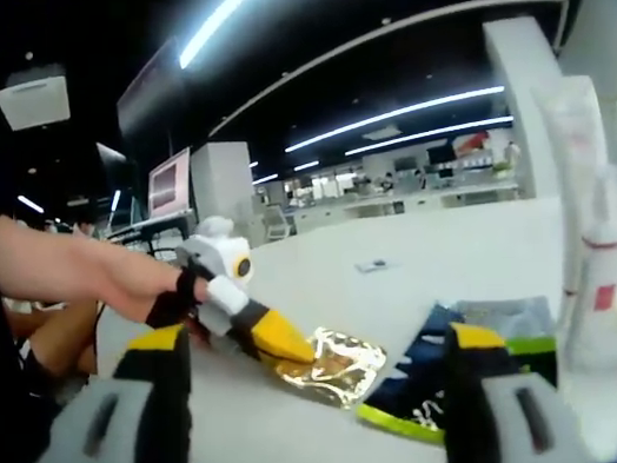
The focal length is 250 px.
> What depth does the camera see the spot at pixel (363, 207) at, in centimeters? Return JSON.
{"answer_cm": 309.6}
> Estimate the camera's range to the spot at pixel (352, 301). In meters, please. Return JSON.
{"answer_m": 0.300}
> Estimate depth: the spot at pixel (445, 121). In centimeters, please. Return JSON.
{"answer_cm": 440.2}
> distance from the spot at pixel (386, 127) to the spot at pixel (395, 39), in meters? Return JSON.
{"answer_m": 2.887}
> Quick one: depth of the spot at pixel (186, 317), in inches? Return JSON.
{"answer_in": 8.1}
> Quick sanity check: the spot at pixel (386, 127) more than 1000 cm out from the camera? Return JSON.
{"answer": false}
